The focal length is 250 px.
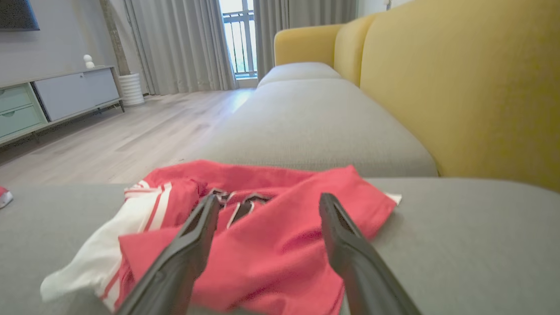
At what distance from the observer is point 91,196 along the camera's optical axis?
1.215ft

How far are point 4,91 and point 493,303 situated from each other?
8.408 ft

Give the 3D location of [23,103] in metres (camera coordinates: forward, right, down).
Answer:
(1.705, -1.889, -0.410)

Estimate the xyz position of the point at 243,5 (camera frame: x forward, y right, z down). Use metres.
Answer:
(3.410, -0.488, -1.989)

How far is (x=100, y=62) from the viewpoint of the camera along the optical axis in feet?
9.454

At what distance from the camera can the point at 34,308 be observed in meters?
0.181

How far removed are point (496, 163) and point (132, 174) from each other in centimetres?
144.7

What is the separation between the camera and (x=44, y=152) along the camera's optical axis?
1719 mm

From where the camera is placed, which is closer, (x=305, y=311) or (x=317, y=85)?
(x=305, y=311)

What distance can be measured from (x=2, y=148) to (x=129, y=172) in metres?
1.624

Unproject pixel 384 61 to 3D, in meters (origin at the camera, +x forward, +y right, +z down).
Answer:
(1.029, 0.405, -0.373)

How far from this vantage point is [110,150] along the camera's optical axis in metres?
1.666

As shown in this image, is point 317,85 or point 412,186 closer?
point 412,186

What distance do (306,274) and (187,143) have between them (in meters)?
1.635

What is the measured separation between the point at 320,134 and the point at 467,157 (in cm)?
29.3

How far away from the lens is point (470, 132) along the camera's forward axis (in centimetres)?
48.6

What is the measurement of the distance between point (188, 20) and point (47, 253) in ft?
12.404

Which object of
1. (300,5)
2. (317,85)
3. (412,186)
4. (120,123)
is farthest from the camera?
(300,5)

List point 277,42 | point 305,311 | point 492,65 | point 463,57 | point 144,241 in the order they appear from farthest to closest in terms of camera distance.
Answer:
1. point 277,42
2. point 463,57
3. point 492,65
4. point 144,241
5. point 305,311

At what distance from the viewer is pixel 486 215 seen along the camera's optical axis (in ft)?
0.937

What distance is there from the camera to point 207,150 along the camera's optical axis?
23.90 inches

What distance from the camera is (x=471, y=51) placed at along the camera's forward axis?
1.608 feet
